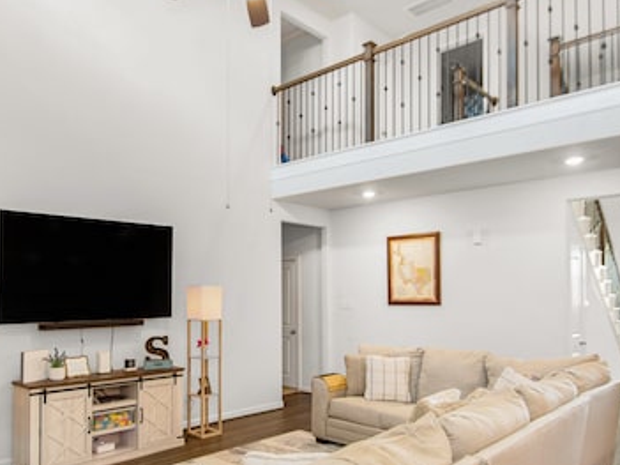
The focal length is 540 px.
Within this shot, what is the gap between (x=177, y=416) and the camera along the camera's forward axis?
474 centimetres

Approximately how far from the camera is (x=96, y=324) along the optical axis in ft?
15.1

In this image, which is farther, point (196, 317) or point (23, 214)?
point (196, 317)

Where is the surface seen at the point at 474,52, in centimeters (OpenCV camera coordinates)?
(229, -250, 789)

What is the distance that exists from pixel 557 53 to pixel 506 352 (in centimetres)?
333

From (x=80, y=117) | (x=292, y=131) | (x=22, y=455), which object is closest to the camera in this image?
(x=22, y=455)

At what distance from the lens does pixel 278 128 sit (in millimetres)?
6714

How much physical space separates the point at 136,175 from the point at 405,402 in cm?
326

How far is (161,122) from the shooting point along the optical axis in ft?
17.7

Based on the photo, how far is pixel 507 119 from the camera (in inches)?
183

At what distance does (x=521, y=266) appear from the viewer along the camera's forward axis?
5709 millimetres

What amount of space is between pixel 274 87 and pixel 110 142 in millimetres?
2349

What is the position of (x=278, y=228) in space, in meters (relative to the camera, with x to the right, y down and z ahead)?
(-0.40, -0.03, 6.55)

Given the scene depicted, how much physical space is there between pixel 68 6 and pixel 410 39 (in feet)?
10.2

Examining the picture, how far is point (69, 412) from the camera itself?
4.02 m

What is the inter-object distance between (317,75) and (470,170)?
212cm

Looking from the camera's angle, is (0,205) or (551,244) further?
(551,244)

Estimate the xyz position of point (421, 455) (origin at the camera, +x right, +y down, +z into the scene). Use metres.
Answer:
(0.41, 0.84, 1.97)

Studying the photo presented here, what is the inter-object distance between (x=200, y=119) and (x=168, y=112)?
392mm

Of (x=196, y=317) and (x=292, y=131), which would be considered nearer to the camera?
(x=196, y=317)

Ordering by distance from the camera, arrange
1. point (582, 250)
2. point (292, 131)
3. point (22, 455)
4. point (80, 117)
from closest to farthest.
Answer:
point (22, 455)
point (80, 117)
point (582, 250)
point (292, 131)

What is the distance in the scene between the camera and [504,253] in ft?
19.2

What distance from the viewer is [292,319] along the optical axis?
752cm
